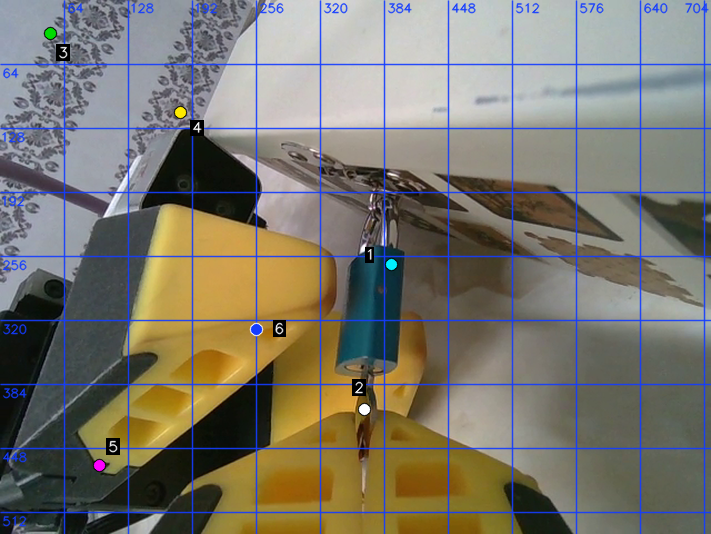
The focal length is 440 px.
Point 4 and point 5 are 657 mm apart.
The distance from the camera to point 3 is 562 mm.
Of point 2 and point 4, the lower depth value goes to point 2.
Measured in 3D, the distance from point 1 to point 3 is 691 mm.
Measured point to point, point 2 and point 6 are 27 mm apart.
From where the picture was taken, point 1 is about 93 mm away.
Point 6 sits 83 mm from the camera.
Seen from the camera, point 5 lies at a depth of 92 mm.
